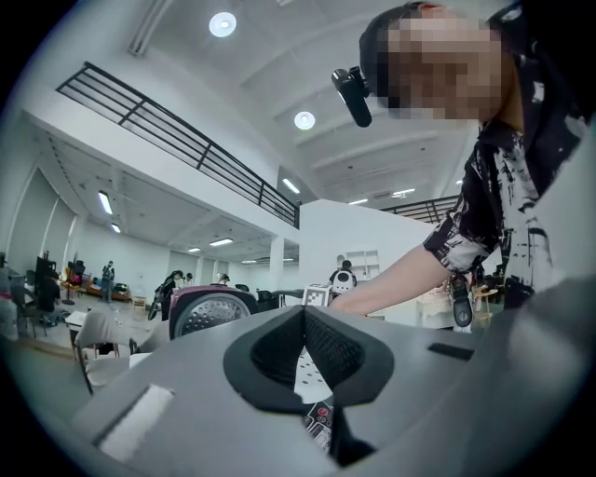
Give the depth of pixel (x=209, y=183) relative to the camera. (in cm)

205.2 centimetres.

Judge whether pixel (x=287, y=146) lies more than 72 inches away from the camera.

Yes.

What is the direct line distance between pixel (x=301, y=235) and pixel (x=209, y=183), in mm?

2651 millimetres.

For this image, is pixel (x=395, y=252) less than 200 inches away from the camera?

Yes.

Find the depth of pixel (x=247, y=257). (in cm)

603.7 centimetres.

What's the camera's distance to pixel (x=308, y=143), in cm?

444.4 centimetres.

